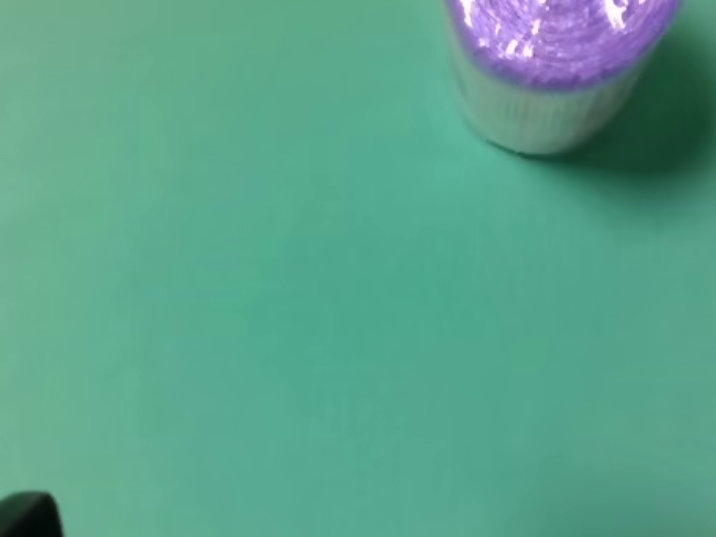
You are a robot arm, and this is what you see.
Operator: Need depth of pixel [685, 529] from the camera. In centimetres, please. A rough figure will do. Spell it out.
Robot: thirty-four centimetres
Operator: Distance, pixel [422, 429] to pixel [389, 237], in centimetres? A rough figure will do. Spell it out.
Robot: seven centimetres
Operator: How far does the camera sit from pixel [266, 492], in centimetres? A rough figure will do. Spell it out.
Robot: thirty-seven centimetres
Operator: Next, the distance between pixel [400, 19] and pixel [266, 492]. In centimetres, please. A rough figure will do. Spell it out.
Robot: nineteen centimetres
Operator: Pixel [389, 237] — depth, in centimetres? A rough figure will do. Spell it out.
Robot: thirty-six centimetres
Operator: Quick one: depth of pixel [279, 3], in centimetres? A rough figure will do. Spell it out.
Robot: thirty-eight centimetres
